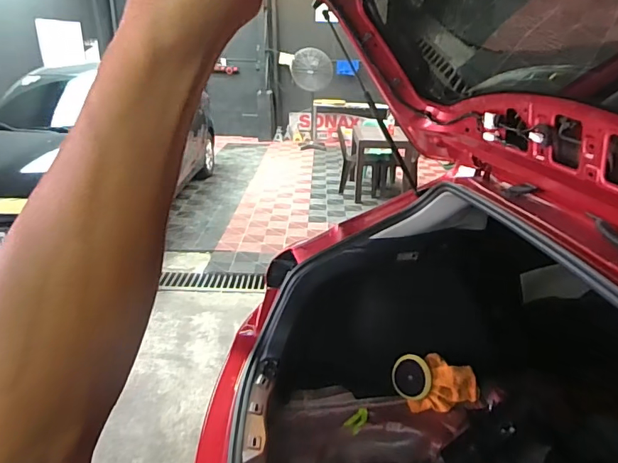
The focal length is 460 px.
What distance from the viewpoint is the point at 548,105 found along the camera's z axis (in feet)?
2.84

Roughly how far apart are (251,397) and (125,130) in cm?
135.5

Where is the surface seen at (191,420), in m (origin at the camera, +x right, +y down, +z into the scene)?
(-0.596, 0.959, 2.331)

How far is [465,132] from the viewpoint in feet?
3.99

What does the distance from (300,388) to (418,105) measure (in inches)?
40.58

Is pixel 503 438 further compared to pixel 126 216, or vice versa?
pixel 503 438

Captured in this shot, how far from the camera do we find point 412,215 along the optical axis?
58.29 inches

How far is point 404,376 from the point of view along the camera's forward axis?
5.305ft

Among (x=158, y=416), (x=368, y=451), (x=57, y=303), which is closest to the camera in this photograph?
(x=57, y=303)

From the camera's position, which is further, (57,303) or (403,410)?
(403,410)

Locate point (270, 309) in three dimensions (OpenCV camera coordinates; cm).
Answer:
(-13.6, 27.5, 161.1)

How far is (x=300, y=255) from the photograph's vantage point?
5.324 ft

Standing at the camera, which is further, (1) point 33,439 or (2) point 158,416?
(2) point 158,416

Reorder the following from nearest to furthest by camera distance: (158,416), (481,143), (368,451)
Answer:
(481,143) → (368,451) → (158,416)

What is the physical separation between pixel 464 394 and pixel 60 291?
5.349 ft

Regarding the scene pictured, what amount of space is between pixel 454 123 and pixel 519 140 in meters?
0.26

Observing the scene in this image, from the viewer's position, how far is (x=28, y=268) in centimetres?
20.0

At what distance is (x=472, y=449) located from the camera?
4.670ft

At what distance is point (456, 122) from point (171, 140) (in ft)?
3.74

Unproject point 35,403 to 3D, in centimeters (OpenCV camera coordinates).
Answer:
(-12.6, 7.9, 21.2)

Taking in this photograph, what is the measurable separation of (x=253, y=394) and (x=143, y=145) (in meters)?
1.35

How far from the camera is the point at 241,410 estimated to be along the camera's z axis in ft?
4.48

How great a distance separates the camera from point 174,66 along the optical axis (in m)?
0.19
